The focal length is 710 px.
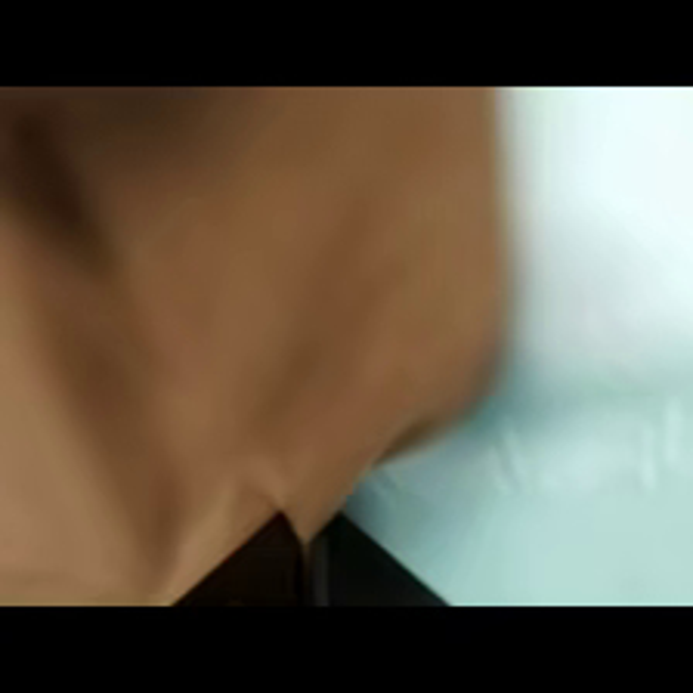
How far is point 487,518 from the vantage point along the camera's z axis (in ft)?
0.653

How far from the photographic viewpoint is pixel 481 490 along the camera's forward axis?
197 mm

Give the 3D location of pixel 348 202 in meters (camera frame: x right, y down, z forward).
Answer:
(0.011, -0.045, 0.172)

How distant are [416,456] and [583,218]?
7.9cm

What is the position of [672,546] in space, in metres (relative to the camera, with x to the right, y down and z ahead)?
(0.092, 0.040, 0.176)

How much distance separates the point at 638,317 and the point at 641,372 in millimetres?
14

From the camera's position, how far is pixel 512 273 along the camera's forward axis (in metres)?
0.169

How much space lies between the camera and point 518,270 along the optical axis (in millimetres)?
168

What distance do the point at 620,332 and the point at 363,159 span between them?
0.071 m

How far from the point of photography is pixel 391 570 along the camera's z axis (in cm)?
14.6

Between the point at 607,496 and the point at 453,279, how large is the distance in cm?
6.8

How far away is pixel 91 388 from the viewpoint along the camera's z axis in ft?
0.688

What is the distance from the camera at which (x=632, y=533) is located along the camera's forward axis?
18.0 cm

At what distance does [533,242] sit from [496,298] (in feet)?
0.052

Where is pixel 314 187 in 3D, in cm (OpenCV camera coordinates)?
(0.3, -4.9, 17.3)

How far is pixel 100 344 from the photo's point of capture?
207mm

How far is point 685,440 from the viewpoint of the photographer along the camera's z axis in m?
0.166
